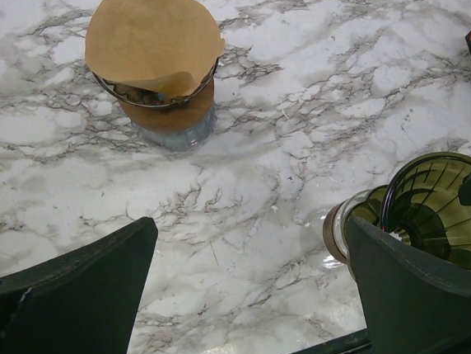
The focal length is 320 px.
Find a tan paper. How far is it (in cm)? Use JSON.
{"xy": [154, 40], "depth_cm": 29.8}
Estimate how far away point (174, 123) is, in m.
0.326
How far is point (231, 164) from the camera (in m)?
0.434
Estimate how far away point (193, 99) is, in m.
0.331
